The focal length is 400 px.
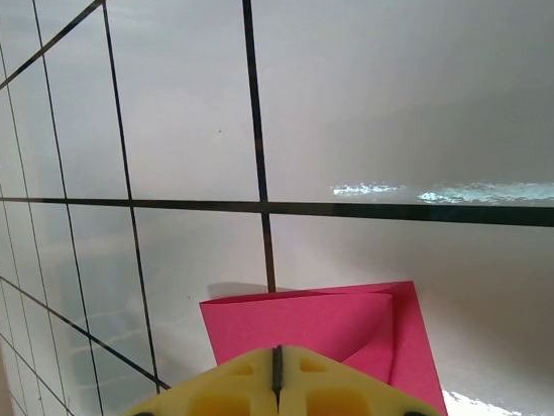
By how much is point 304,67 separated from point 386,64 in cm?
2.6

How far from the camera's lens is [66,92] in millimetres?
244

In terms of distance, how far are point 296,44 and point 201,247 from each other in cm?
8.9

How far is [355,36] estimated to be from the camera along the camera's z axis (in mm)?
103

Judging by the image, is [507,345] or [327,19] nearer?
[507,345]

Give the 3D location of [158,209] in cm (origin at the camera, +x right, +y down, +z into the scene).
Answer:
(-5.5, 0.1, 18.6)

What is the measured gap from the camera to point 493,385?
0.091 metres

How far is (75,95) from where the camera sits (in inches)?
9.25

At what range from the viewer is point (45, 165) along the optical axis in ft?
0.964

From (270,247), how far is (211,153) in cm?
4.4

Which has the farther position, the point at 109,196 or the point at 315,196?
the point at 109,196

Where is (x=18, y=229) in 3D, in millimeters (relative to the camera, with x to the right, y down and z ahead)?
(-256, 21, 386)

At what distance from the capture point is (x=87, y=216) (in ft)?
0.825

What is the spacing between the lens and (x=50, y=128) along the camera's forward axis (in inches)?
10.79

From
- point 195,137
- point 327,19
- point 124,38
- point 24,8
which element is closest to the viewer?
point 327,19

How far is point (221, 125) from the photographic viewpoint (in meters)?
0.145

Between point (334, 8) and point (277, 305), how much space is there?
0.093 meters

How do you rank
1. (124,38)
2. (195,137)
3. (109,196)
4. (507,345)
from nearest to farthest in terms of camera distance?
(507,345)
(195,137)
(124,38)
(109,196)

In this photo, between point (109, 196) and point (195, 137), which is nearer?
point (195, 137)

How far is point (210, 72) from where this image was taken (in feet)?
0.475

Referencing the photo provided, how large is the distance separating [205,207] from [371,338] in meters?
0.082

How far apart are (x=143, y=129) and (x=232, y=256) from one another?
7.8cm

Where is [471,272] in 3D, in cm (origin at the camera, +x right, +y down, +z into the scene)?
(4.4, 1.5, 9.1)
